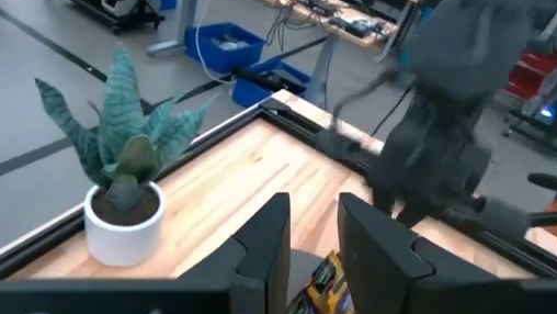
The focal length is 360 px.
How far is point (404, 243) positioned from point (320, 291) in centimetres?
40.3

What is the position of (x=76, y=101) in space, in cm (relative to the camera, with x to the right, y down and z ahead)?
(-116.8, -32.1, 204.7)

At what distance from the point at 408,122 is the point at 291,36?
3777 millimetres

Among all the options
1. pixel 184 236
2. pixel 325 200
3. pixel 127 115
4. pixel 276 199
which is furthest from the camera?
pixel 325 200

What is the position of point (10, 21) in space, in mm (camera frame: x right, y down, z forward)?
(-1924, -972, 2526)

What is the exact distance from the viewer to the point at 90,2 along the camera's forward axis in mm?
2829

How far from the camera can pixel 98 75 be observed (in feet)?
7.616

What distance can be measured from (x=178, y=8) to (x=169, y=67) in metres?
1.061

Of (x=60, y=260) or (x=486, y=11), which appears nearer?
(x=486, y=11)

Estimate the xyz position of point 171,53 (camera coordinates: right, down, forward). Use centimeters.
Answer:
(-86.2, -83.8, 285.4)

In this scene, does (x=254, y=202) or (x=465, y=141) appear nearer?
(x=465, y=141)

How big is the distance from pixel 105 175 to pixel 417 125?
0.331 m

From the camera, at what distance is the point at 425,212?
0.297 meters

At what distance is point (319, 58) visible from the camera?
228.2 centimetres

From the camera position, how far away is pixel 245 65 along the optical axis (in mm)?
2832

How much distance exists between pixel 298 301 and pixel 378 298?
37.7 cm

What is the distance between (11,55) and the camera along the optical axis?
221.3 cm

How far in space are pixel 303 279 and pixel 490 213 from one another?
30.4cm

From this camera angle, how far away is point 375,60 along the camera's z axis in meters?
4.192

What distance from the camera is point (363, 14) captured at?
2232mm

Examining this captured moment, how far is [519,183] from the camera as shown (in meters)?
2.814

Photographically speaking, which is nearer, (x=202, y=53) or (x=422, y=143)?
(x=422, y=143)

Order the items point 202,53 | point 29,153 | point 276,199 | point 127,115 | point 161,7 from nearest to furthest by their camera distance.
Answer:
point 276,199 < point 127,115 < point 29,153 < point 202,53 < point 161,7
